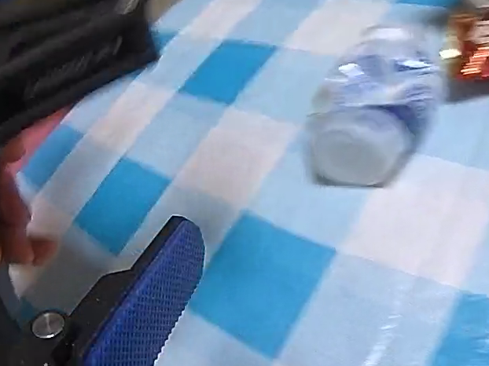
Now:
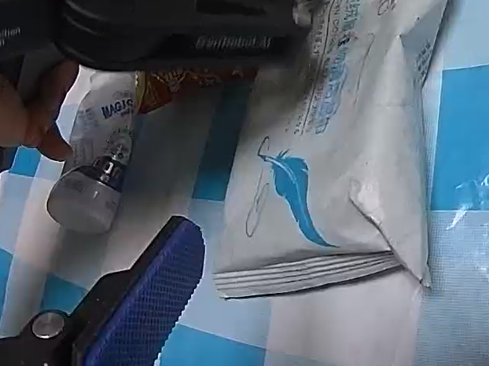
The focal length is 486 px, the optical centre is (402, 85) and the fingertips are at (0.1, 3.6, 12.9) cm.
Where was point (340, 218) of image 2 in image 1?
out of view
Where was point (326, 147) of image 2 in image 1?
out of view
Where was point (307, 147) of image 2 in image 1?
out of view
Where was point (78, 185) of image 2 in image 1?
[368, 121]
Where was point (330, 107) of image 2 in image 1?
out of view
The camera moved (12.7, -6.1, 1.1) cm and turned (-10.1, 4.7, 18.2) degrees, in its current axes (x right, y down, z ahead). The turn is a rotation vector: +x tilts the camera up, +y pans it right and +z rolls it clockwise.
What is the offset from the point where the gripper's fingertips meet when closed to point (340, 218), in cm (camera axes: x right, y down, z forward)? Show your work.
Match in image 1: out of view, so can't triangulate
Estimated depth ≈ 14.0 cm
Right of the camera ≈ -1.9 cm
Down from the camera ≈ 4.0 cm
Offset = (right, down, depth) - fingertips = (-1.9, 4.0, 14.0) - (0.1, 3.6, 12.9) = (-2.0, 0.4, 1.1) cm
Would closing now pinch that exact spot? maybe
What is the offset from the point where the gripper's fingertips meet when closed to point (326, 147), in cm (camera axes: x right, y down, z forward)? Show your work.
Match in image 1: out of view, so can't triangulate
Estimated depth ≈ 16.0 cm
Right of the camera = (x - centre x) · depth / focal length = (326 - 402) · 16.0 / 486 = -2.5 cm
Down from the camera = (y - centre y) · depth / focal length = (147 - 85) · 16.0 / 486 = 2.0 cm
Offset = (right, down, depth) - fingertips = (-2.5, 2.0, 16.0) - (0.1, 3.6, 12.9) = (-2.6, -1.6, 3.1) cm
Would closing now pinch that exact spot? no
